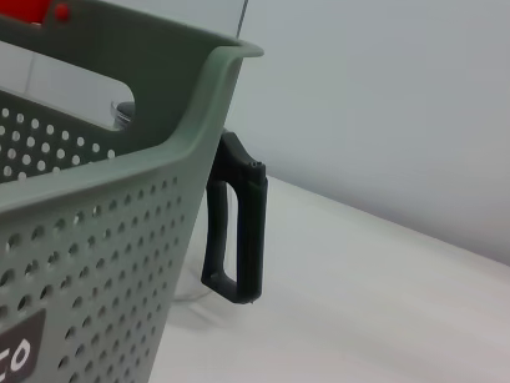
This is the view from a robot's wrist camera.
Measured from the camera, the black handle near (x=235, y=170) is 49 centimetres away.
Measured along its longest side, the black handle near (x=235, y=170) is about 10 centimetres.
